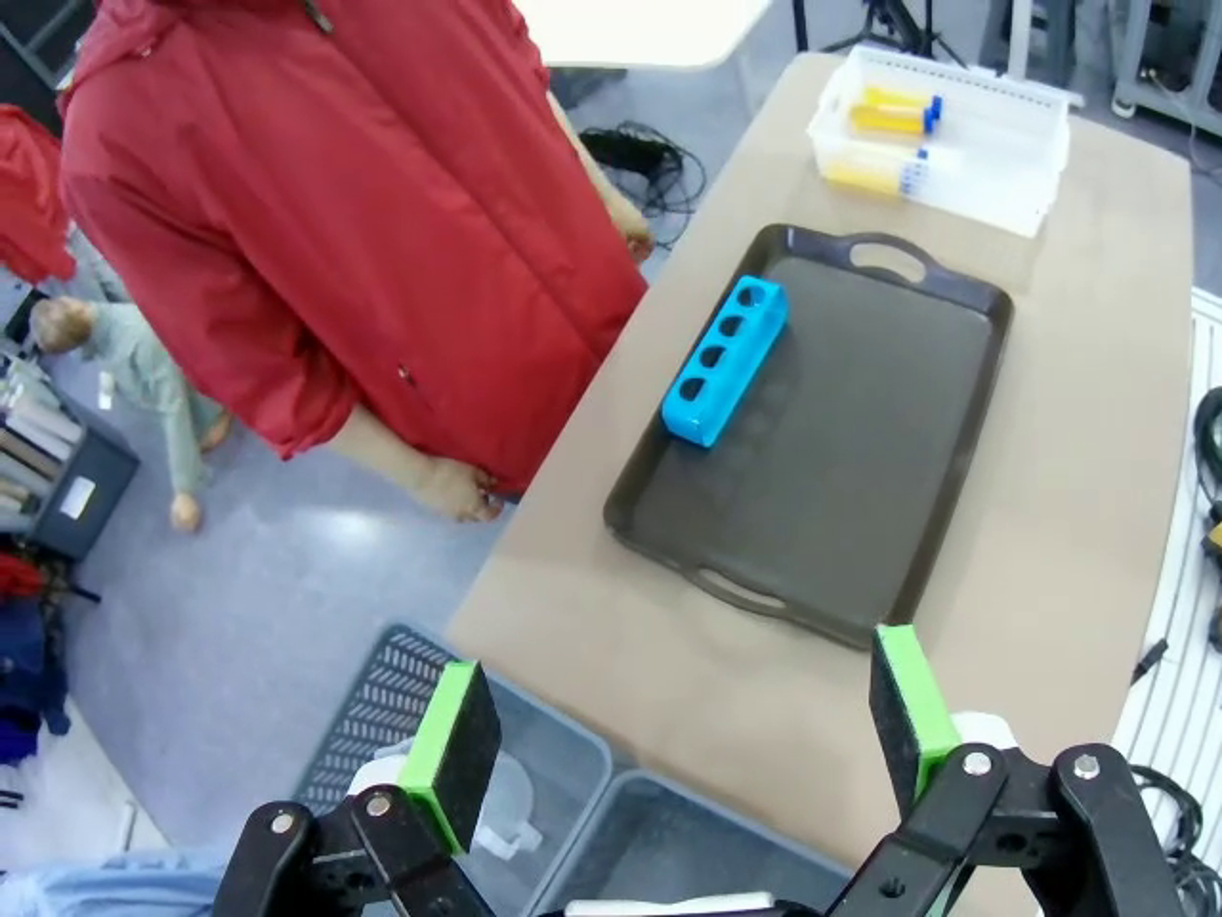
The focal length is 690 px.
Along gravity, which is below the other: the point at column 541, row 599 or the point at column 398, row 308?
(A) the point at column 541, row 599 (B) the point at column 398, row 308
A

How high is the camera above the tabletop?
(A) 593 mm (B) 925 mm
A

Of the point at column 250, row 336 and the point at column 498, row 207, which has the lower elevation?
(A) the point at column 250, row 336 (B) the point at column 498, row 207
B

